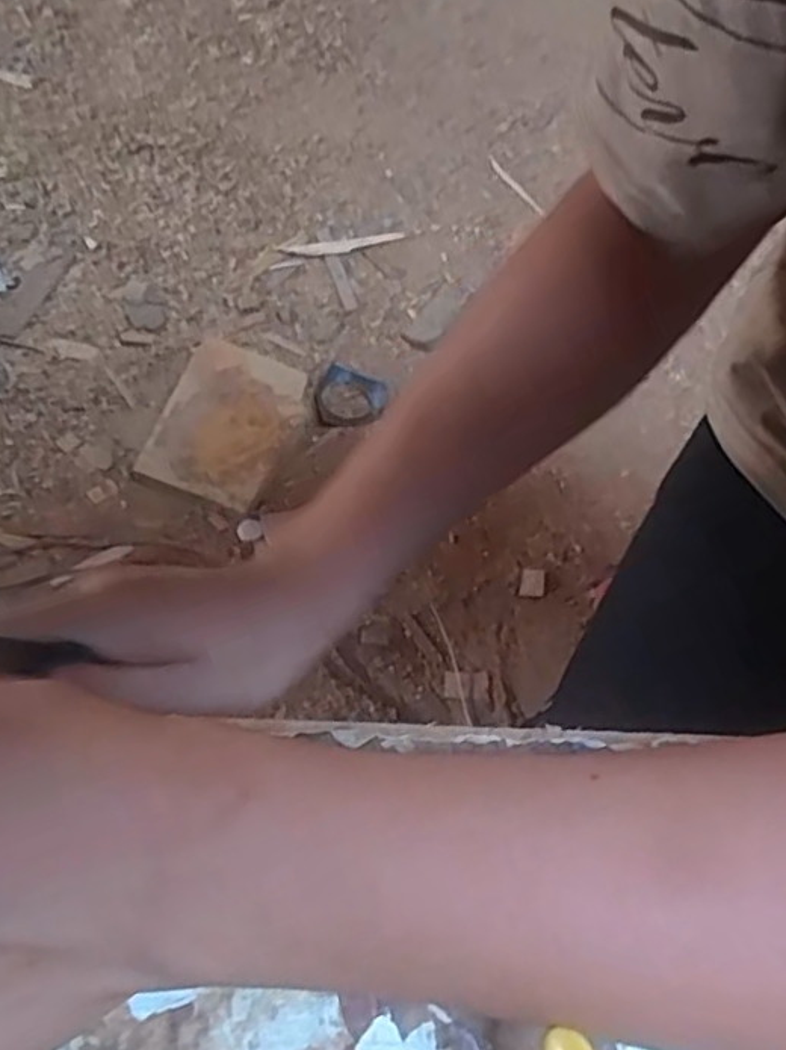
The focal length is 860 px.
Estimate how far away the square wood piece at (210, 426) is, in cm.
109.9
